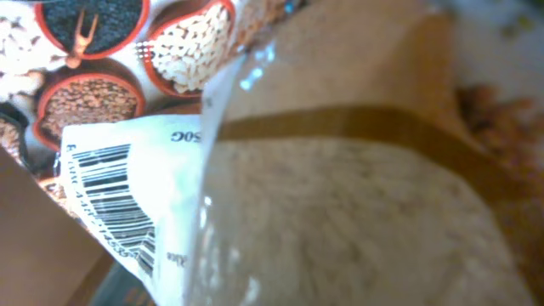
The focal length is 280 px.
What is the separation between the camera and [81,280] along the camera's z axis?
3.147ft

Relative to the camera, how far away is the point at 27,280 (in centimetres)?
81.9

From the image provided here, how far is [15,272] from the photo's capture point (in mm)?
795

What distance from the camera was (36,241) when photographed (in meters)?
0.847

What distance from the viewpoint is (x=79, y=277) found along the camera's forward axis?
0.954 meters

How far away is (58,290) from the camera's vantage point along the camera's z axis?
0.891 m

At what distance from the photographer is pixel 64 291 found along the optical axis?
908mm

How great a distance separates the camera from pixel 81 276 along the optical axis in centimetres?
95.9
